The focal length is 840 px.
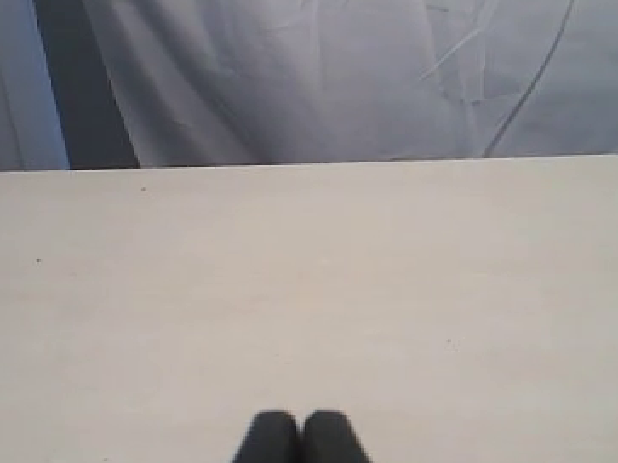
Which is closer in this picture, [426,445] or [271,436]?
[271,436]

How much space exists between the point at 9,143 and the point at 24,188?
0.375m

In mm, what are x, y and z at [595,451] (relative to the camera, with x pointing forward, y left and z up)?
(381, -129, -100)

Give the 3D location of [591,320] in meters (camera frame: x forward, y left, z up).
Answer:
(0.473, -0.158, -0.050)

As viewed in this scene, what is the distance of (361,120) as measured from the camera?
2.740ft

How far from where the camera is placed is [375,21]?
786 mm

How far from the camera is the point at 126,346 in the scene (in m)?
0.475

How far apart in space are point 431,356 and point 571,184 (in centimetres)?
24.8

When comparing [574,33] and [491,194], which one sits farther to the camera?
[574,33]

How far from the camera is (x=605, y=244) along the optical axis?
1.805ft

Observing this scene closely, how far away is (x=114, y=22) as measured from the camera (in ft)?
2.891

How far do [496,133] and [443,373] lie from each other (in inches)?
16.90

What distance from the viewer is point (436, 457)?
38.3 centimetres

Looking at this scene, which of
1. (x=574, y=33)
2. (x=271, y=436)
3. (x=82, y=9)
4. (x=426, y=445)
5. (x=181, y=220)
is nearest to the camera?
(x=271, y=436)

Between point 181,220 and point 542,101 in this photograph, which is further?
point 542,101

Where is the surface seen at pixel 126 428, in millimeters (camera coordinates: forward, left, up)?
(412, 90, -97)

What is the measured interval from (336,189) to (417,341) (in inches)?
8.34

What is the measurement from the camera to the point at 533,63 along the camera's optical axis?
30.72 inches

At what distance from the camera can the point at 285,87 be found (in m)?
0.840

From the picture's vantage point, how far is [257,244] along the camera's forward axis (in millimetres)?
578

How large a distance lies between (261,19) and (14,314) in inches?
16.38

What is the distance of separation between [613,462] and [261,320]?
0.206 metres

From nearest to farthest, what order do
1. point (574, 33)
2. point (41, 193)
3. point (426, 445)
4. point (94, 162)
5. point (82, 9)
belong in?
1. point (426, 445)
2. point (41, 193)
3. point (574, 33)
4. point (82, 9)
5. point (94, 162)
